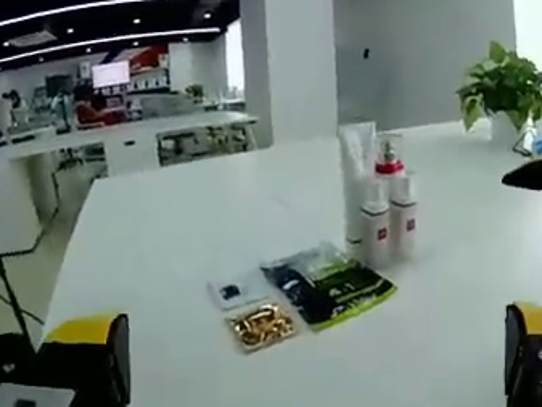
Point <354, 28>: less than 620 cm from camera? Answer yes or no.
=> yes
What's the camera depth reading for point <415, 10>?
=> 251 cm
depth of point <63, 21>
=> 415 cm
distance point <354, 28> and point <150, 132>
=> 245 cm
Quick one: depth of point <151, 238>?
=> 56 cm
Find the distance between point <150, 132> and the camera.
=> 219 cm
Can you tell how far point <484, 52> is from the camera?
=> 207 cm
